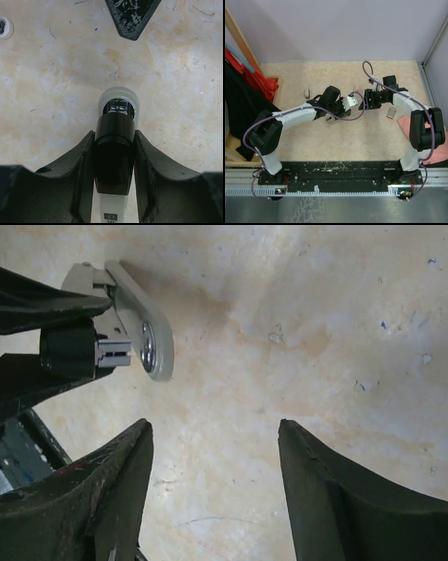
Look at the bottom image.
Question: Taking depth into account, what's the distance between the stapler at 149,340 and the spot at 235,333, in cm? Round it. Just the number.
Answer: 7

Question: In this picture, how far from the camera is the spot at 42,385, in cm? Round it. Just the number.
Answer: 18

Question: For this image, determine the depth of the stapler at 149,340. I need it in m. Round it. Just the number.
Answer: 0.19

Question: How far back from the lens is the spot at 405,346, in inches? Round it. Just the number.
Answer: 7

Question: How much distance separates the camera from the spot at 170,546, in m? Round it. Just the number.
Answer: 0.34

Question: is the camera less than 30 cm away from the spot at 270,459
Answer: Yep.

